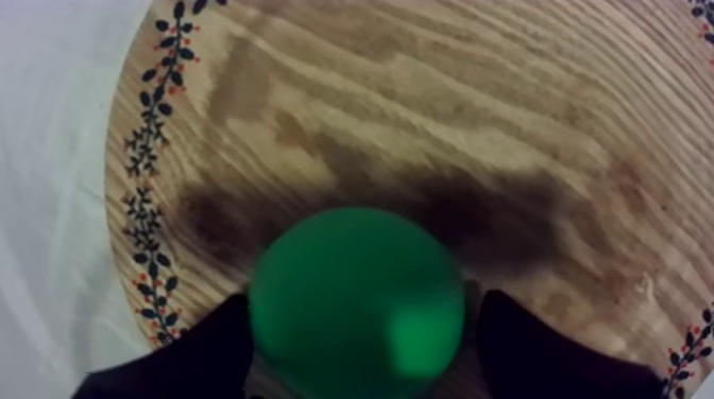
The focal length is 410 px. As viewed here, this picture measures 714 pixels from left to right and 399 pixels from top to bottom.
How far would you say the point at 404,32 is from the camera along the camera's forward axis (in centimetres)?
15.7

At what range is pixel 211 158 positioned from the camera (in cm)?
17.2

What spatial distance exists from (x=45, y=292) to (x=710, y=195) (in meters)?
0.37

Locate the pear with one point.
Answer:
(356, 309)

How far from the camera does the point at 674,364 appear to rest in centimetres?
14.5

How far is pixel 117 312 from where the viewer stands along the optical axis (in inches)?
7.60

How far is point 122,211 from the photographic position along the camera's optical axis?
18.0 cm

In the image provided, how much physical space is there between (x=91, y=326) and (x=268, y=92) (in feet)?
0.56

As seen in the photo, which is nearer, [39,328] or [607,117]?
[607,117]

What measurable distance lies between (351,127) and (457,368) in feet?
0.36

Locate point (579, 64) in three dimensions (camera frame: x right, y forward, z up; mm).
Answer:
(93, 147, 58)

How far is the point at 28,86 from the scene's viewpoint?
0.627 ft

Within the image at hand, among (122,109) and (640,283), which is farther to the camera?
(122,109)

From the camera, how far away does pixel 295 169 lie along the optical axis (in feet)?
0.55

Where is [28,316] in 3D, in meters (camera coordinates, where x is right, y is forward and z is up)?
(-0.224, 0.205, -0.078)

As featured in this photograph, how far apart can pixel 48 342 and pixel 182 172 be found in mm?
167

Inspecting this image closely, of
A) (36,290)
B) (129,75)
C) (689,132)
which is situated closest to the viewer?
(689,132)

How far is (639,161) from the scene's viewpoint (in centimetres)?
14.6
